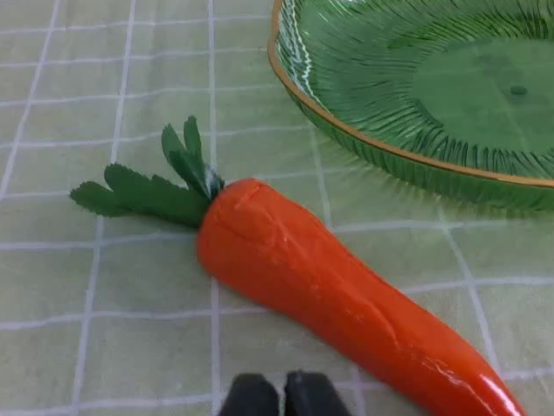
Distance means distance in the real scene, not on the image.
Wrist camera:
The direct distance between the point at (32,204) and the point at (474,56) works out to 0.242 m.
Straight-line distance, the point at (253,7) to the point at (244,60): 0.064 m.
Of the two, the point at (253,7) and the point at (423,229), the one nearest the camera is the point at (423,229).
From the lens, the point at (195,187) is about 0.330 m away.
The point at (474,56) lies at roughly 0.427 m from the camera.
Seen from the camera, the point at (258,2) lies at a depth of 0.488 m.
